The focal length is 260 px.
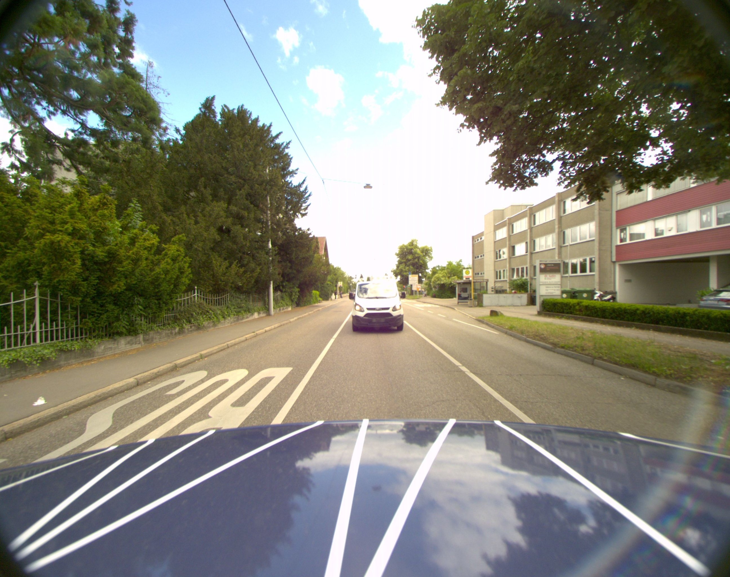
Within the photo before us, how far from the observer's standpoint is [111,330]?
6114 mm

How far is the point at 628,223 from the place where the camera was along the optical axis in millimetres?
21484

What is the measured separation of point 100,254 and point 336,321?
390 inches

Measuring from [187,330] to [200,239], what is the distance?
3322mm

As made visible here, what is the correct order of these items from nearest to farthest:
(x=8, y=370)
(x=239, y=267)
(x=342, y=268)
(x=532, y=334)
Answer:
(x=8, y=370) < (x=532, y=334) < (x=239, y=267) < (x=342, y=268)

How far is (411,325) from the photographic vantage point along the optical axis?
41.8 feet

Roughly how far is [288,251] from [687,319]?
1976 centimetres

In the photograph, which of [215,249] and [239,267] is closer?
[215,249]

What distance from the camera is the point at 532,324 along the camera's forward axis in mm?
11811

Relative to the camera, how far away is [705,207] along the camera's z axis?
16.6 m

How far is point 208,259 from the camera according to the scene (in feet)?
35.2

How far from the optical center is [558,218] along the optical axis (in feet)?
91.2

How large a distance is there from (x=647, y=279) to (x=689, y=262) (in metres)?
2.72

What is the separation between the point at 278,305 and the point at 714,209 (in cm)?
2876

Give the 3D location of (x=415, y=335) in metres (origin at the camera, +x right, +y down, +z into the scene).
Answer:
(1.88, 1.70, 9.74)

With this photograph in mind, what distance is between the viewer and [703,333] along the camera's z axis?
7775mm

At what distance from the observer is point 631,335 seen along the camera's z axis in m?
9.19

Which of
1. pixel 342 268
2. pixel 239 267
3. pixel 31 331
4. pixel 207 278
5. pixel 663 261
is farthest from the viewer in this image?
pixel 342 268

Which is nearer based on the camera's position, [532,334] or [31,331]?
[31,331]

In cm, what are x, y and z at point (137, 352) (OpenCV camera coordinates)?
(-607, 161, 678)

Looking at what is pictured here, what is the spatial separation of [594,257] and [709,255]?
747 cm

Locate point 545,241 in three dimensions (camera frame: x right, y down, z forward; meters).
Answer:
(21.30, -5.92, 30.41)

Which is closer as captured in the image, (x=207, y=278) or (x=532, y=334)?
(x=532, y=334)
